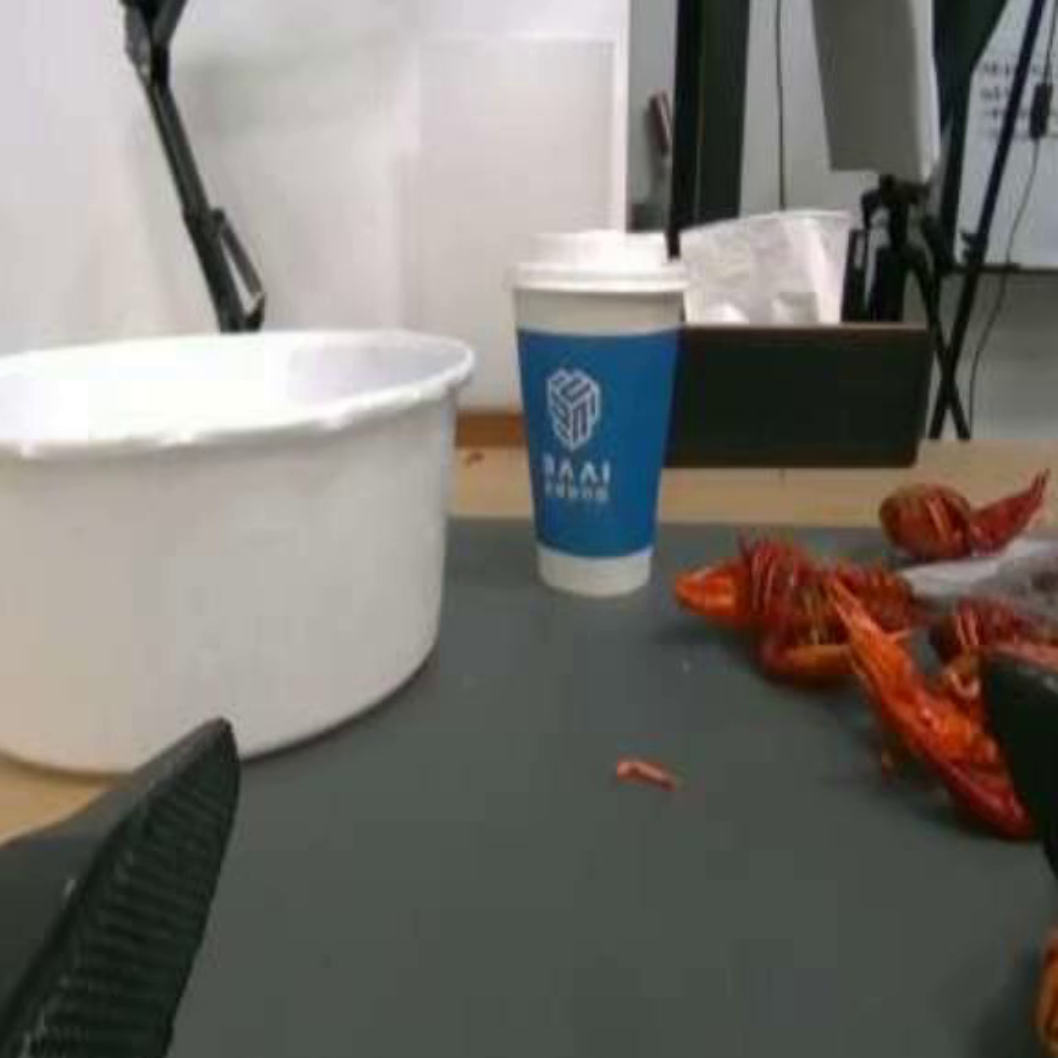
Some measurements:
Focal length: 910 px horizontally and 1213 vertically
1. Tell me if the cup seen at <599, 292> would slide into a 40 millimetres opening without touching the sides. (Y/N)
N
